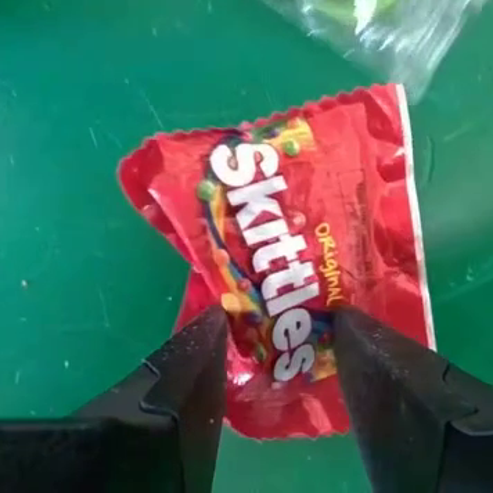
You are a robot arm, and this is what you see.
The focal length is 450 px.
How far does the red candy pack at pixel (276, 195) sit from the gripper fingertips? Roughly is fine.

3cm.

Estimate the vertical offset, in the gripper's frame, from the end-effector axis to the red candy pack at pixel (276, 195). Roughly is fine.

Up by 3cm.

